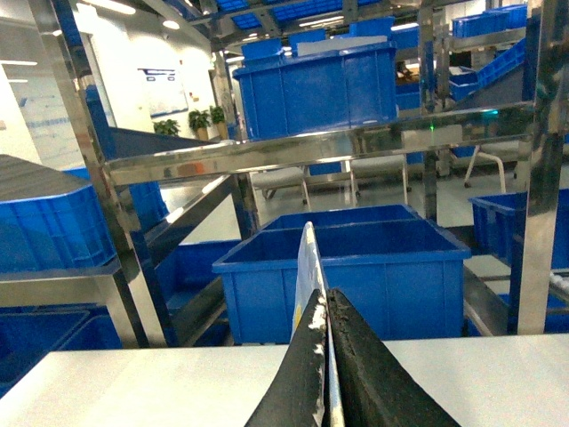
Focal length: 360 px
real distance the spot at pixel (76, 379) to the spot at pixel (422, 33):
1.21 m
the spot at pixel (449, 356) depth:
0.54 m
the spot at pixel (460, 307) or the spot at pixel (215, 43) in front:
The spot at pixel (460, 307)
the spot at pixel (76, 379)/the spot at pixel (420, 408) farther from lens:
The spot at pixel (76, 379)
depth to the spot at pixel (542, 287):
0.53 m
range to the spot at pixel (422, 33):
1.06 m
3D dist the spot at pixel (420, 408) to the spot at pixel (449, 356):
0.55 m
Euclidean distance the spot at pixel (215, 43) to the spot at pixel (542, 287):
1.10 m
